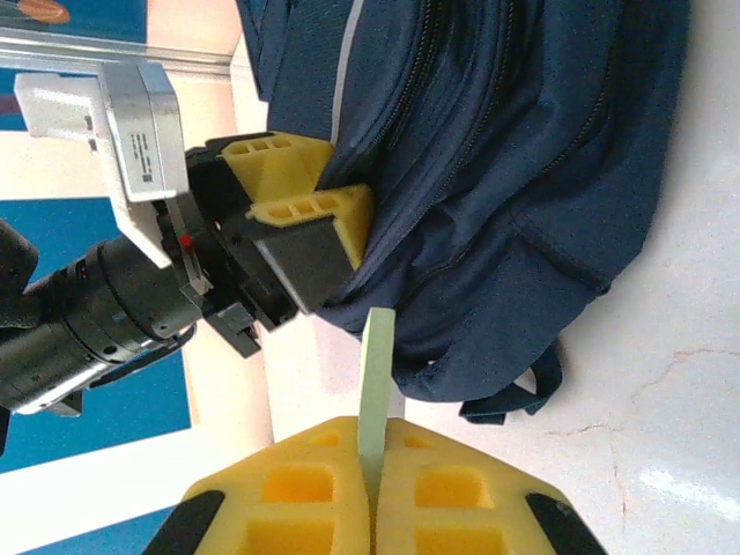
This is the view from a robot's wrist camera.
Input: Who's closer to the camera, the zip lines @ (424, 51) or the thin pale-green flat card @ (372, 382)?
Output: The thin pale-green flat card.
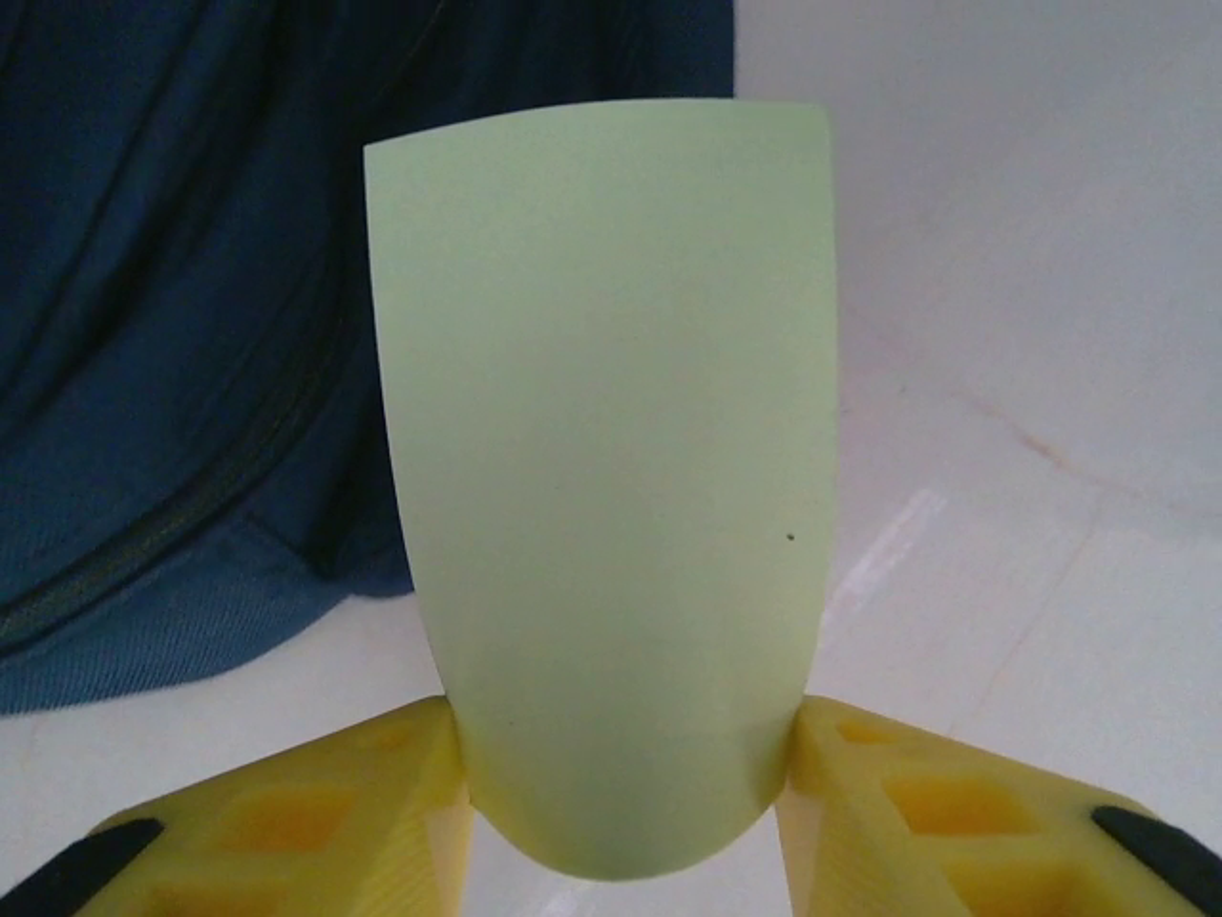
Input: Who's closer to the camera, the pale green card @ (611, 478) or the student bag @ (172, 344)?
Output: The pale green card.
